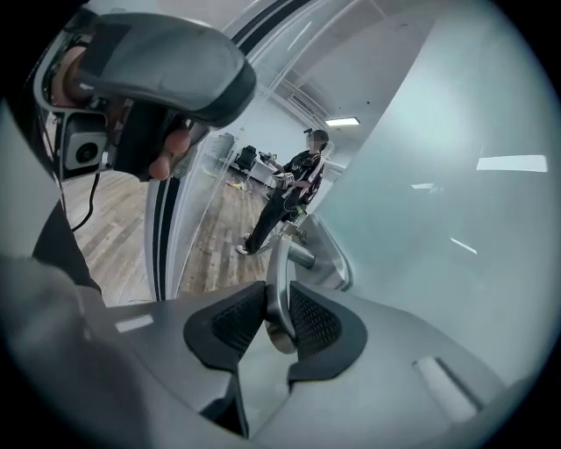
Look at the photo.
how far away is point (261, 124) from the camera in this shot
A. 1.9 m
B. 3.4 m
B

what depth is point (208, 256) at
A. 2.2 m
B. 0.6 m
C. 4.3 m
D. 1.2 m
D

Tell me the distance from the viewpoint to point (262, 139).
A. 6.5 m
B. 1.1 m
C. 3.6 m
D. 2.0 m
C

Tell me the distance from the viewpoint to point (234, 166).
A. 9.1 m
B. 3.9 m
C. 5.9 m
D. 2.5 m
B

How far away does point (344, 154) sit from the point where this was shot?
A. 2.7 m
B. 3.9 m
B

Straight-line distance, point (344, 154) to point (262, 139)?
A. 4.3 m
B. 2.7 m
B

